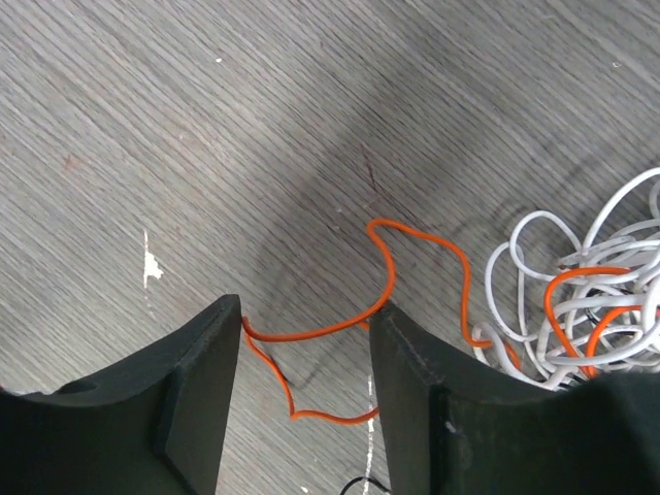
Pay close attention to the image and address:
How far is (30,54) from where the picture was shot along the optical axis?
16.5 centimetres

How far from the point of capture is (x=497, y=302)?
161 millimetres

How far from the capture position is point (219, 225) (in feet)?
0.554

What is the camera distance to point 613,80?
142 mm

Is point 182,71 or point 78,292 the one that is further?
point 78,292

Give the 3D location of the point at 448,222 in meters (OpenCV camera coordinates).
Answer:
(0.041, -0.009, 0.157)

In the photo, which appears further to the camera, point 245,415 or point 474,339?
point 245,415

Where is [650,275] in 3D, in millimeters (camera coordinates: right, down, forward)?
(76, 7, 108)

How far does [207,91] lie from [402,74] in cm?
6.9

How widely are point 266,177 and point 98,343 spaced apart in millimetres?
105

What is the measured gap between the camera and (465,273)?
0.517 ft

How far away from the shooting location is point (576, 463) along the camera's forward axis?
4.0cm

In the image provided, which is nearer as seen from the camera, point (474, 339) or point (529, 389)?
point (529, 389)

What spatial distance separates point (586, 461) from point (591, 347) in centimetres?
8.7

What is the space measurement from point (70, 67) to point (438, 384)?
172 millimetres

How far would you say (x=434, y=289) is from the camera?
0.163m

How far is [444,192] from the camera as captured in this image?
0.511 feet
